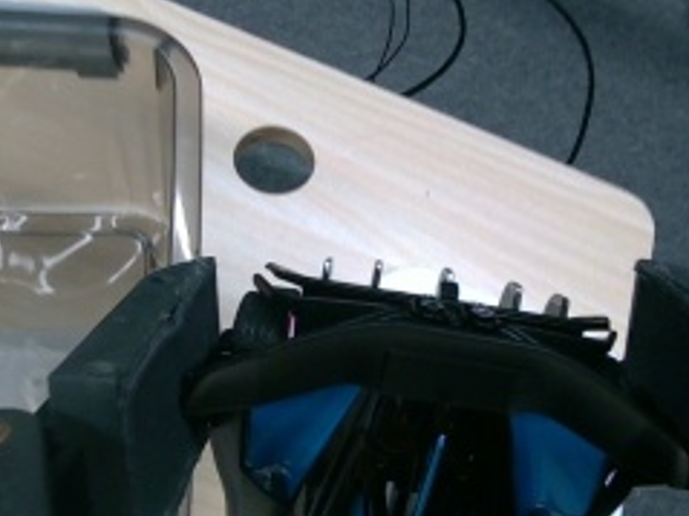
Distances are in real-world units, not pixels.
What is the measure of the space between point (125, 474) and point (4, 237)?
0.317 m

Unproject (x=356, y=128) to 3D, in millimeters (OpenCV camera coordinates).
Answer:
(8, -84, 407)

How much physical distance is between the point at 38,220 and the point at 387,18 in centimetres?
107.5

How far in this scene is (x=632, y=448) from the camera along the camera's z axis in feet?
0.242

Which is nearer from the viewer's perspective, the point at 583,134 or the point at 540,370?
the point at 540,370

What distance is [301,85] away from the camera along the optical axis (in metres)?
0.415

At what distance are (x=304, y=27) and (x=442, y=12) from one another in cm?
30.1

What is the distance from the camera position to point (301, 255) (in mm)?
364

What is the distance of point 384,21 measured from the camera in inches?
50.24

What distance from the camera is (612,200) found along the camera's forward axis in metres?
0.415

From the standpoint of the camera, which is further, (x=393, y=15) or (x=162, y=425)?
(x=393, y=15)

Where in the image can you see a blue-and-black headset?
[425, 399]

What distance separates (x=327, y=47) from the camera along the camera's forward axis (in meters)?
1.227

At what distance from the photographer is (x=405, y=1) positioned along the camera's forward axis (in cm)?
130.6

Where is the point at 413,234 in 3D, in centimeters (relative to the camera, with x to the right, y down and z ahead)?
(4.2, -1.4, 38.1)

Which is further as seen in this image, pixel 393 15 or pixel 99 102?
pixel 393 15

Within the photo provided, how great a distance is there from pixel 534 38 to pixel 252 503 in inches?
54.90

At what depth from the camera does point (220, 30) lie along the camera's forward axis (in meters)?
0.422
